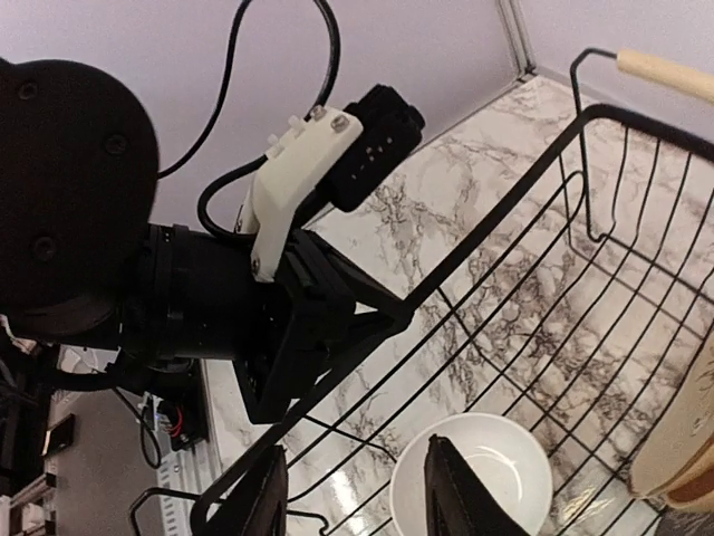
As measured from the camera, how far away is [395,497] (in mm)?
234

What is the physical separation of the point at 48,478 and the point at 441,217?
92.5 cm

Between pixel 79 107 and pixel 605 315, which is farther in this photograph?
pixel 605 315

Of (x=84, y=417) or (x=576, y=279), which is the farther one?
(x=84, y=417)

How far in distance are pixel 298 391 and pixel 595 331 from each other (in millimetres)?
293

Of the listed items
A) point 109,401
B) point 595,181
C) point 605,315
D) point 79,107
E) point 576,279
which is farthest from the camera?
point 109,401

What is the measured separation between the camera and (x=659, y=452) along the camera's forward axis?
0.597ft

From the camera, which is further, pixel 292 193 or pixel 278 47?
pixel 278 47

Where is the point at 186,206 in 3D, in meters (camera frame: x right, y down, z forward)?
(-0.259, -0.095, 0.576)

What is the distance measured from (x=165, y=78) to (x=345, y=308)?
471 mm

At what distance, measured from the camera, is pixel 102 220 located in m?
0.064

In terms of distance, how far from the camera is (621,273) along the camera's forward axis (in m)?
0.317

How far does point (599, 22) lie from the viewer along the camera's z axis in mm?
375

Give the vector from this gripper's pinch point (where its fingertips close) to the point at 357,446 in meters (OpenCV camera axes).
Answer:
(0.007, 0.127, 0.258)

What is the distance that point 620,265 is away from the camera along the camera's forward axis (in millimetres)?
321

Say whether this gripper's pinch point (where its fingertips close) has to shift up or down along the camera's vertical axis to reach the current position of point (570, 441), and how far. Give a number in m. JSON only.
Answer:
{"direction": "down", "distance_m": 0.096}

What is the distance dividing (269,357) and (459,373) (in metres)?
0.258

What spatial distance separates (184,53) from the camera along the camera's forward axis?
42.9 cm

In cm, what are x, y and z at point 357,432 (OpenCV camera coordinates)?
(0.9, 16.8, 36.1)

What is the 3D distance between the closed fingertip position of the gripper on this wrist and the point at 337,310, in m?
0.059

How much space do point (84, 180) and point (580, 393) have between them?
0.358m

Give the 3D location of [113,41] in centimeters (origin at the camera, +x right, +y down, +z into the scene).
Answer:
(-30.8, -29.2, 38.0)

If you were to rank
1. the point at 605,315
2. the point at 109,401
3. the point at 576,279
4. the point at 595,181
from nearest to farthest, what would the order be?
the point at 605,315
the point at 576,279
the point at 595,181
the point at 109,401

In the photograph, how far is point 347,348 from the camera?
199 mm

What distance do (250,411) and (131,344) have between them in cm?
5.7

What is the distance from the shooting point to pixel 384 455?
1.100ft

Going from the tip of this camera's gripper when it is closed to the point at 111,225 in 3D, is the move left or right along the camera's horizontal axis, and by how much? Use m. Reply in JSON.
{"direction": "left", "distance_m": 0.049}
